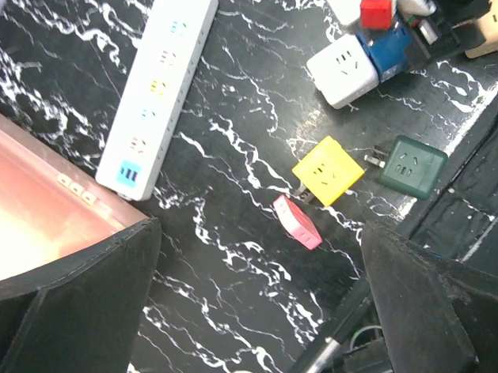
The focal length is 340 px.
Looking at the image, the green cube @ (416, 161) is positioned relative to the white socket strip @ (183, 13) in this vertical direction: down.
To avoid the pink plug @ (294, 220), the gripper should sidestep left.
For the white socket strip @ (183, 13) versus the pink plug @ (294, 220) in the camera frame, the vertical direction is up.
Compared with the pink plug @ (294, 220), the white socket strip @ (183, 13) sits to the left in the photo.
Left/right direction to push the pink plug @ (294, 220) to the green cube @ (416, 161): right.
